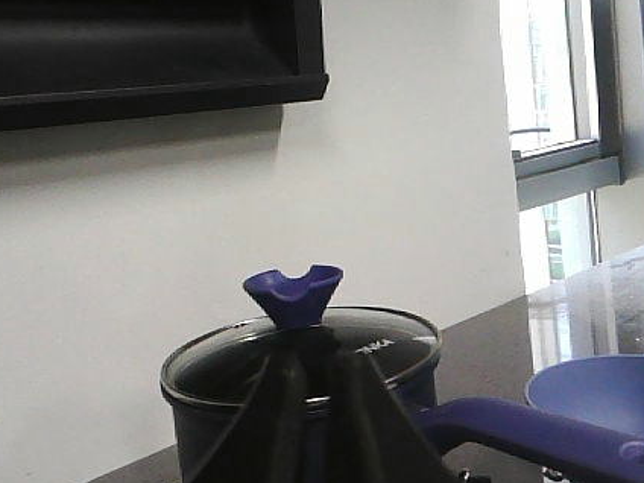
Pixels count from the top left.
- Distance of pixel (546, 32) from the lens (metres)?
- approx. 1.714 m
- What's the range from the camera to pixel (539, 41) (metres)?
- approx. 1.706 m
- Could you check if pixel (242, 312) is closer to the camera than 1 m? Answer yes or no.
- yes
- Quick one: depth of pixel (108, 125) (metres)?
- approx. 0.636 m
